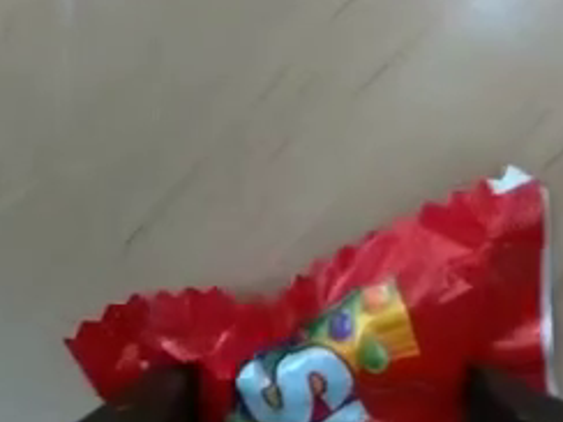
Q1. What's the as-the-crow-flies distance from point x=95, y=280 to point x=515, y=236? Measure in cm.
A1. Measured in 3D, the distance from point x=95, y=280 to point x=515, y=236 is 5.4cm.

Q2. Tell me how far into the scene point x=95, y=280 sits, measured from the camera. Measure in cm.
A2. In this image, the depth of point x=95, y=280 is roughly 10.0cm.

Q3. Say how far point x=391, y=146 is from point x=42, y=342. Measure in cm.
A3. The distance separating point x=391, y=146 and point x=42, y=342 is roughly 5.4cm.

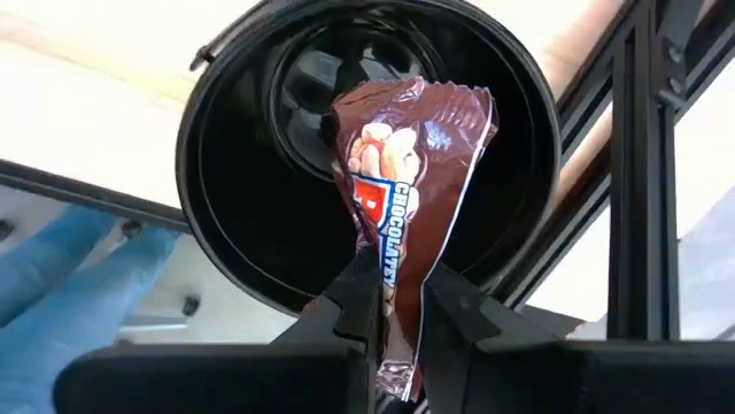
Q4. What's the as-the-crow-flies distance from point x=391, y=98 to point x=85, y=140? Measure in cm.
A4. Measured in 3D, the distance from point x=391, y=98 to point x=85, y=140 is 24.4cm.

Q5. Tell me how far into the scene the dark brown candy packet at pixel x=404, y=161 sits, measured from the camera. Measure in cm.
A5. In this image, the depth of the dark brown candy packet at pixel x=404, y=161 is roughly 8.6cm.

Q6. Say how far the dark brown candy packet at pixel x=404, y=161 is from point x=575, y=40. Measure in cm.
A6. The distance separating the dark brown candy packet at pixel x=404, y=161 and point x=575, y=40 is roughly 21.4cm.

